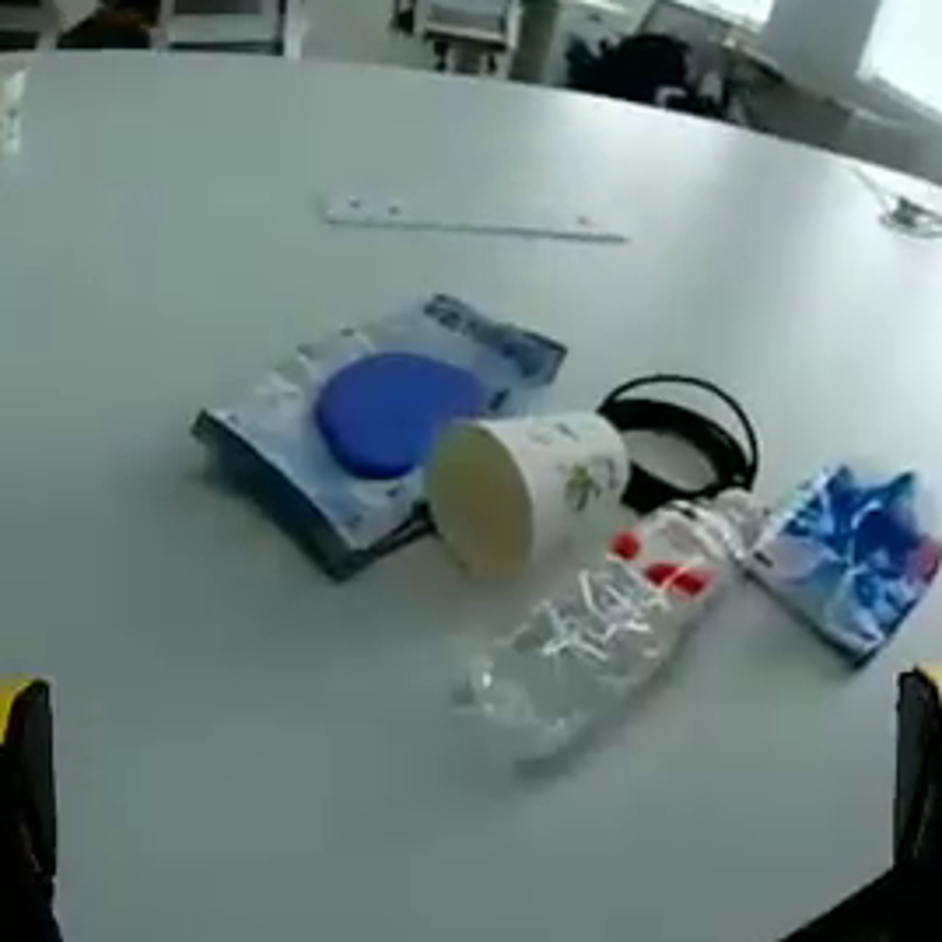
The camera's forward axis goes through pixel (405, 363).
(1) What are the coordinates, in meters, of the paper cup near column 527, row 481 in a camera-centered frame with axes x right, y forward, z up?
Solution: (0.031, 0.302, -0.045)
(2) What are the coordinates, in meters, of the round blue disc in a camera-centered frame with axes x right, y forward, z up?
Solution: (-0.036, 0.404, -0.017)
(3) Camera-frame coordinates of the plastic bottle (x right, y forward, z up), in meters?
Solution: (0.059, 0.262, -0.096)
(4) Output the position of the blue-and-white wrapper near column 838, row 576 relative to the camera: x, y, z in meters, axes x right, y forward, z up.
Solution: (0.195, 0.330, -0.103)
